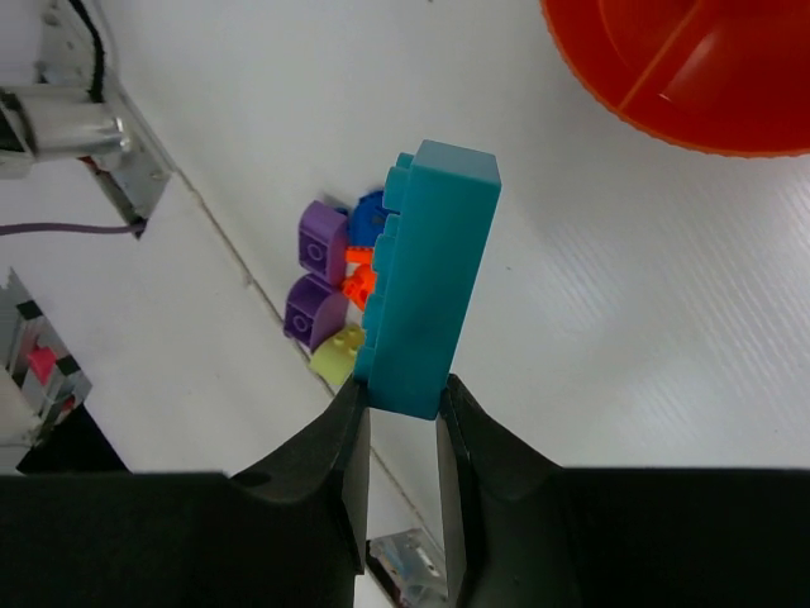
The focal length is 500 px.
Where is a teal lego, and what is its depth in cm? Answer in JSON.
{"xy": [430, 279], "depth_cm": 11.6}
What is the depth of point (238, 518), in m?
0.044
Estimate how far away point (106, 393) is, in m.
0.783
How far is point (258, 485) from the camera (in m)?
0.067
